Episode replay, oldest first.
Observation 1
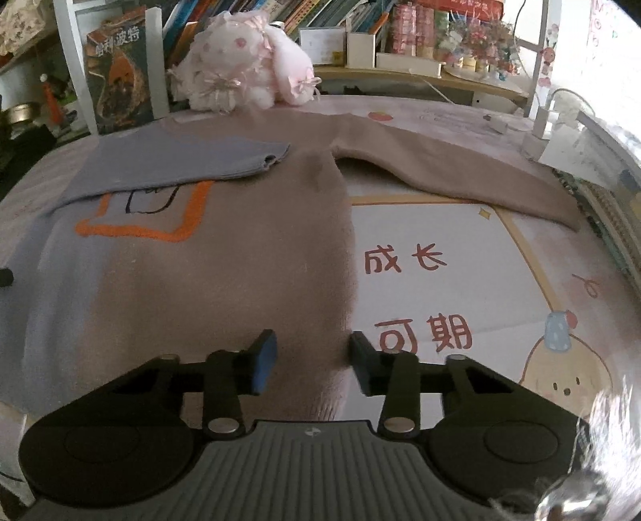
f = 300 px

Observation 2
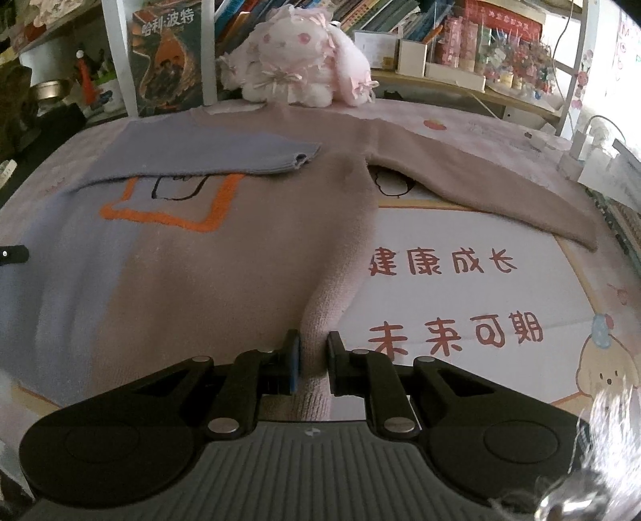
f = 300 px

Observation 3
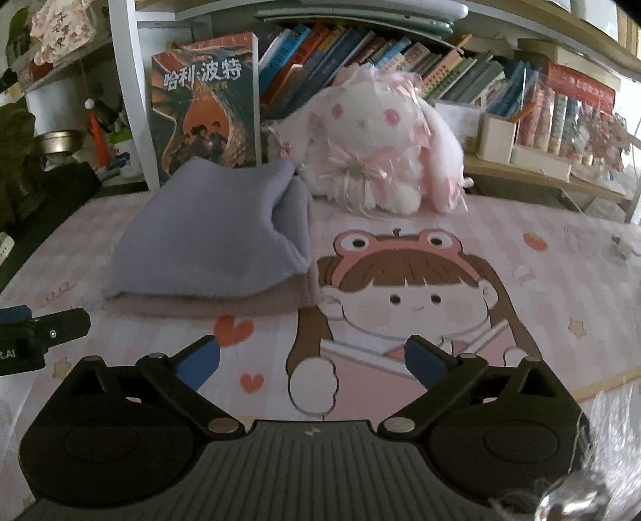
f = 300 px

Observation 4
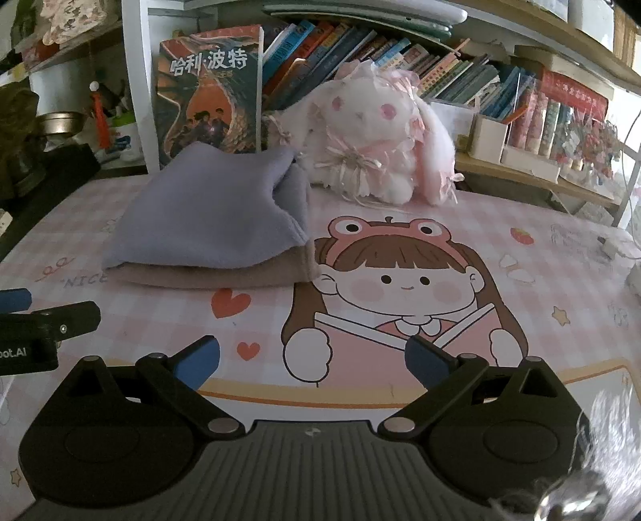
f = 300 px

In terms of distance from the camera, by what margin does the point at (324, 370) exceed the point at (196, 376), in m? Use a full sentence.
Along the optical axis, the point at (324, 370) is offset behind the point at (196, 376) by 0.100m.
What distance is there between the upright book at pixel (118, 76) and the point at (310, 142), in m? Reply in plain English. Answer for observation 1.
Straight-line distance, the upright book at pixel (118, 76) to the point at (310, 142): 0.411m.
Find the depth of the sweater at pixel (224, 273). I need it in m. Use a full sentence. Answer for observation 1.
The z-distance from the camera to the sweater at pixel (224, 273) is 0.193m.
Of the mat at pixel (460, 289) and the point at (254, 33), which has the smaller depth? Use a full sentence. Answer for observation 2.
The mat at pixel (460, 289) and the point at (254, 33) differ in depth, and the closer of them is the mat at pixel (460, 289).
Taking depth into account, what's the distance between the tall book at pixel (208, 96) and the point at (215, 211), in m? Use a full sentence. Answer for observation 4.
The Euclidean distance from the tall book at pixel (208, 96) to the point at (215, 211) measures 0.225m.
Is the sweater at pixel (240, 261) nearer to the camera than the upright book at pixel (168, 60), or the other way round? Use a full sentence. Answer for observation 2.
Between the upright book at pixel (168, 60) and the sweater at pixel (240, 261), the one closer to the camera is the sweater.
